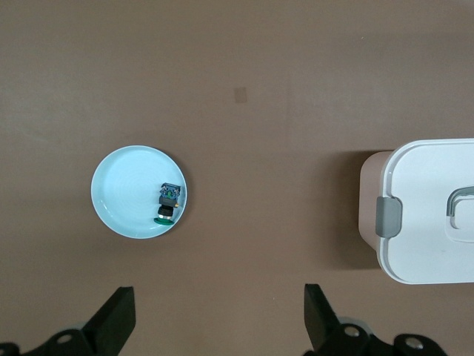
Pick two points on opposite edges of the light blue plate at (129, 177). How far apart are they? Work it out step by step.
Actual size ≈ 18.4 cm
Edge pixels: (138, 145), (138, 238)
Size in pixels = 238 − 145 = 93 px
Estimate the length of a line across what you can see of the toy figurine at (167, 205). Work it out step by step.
Actual size ≈ 8.0 cm
Edge pixels: (163, 224), (172, 184)
Size in pixels = √((172 − 163)² + (224 − 184)²) = 41 px
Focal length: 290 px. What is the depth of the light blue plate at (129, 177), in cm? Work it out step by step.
Distance from the camera = focal length × actual size ÷ size in pixels = 290 × 18.4 ÷ 93 = 57.4 cm
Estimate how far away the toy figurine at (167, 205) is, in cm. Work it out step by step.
Distance from the camera = focal length × actual size ÷ size in pixels = 290 × 8.0 ÷ 41 = 56.6 cm
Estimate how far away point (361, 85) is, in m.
0.57
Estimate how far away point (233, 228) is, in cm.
59.7
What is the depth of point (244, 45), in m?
0.55
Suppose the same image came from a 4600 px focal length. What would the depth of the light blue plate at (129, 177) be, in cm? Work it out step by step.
Distance from the camera = focal length × actual size ÷ size in pixels = 4600 × 18.4 ÷ 93 = 910.1 cm
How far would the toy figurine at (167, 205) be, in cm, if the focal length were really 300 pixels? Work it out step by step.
Distance from the camera = focal length × actual size ÷ size in pixels = 300 × 8.0 ÷ 41 = 58.5 cm
